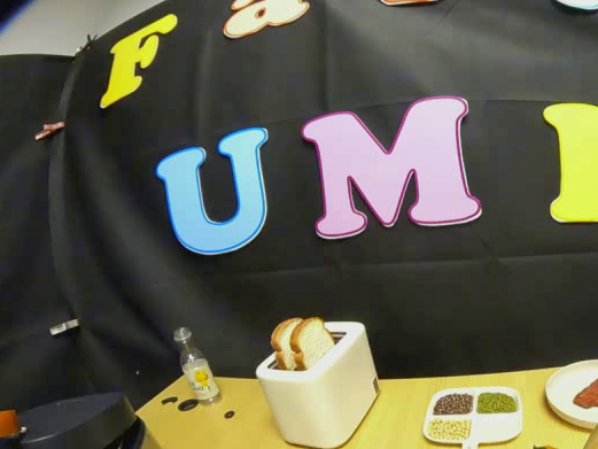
the surface at (235,328) observed depth - 89.4 cm
the surface at (461,440) camera range - 39.6 cm
estimated depth of the surface at (501,193) - 66.8 cm
the surface at (414,411) camera depth - 52.8 cm
